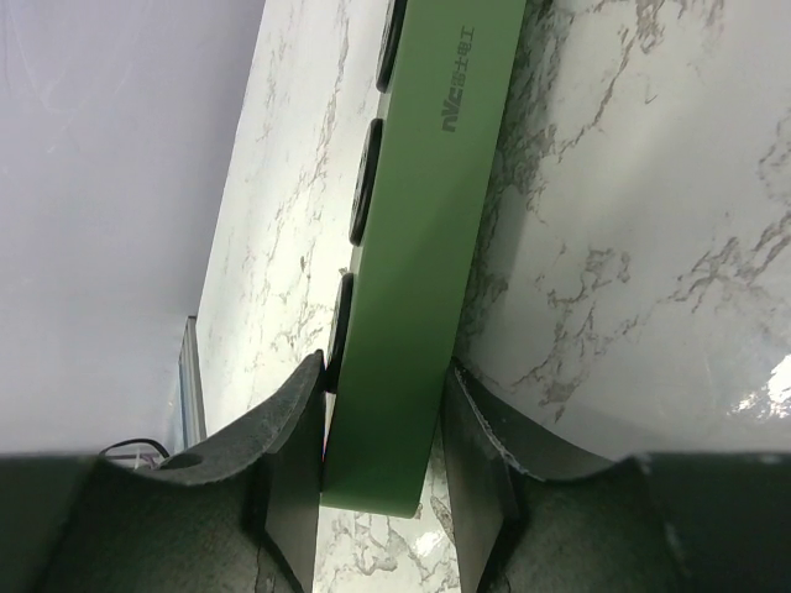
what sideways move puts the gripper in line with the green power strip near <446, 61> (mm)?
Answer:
15 millimetres right.
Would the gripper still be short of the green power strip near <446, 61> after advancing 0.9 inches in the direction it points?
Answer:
Yes.
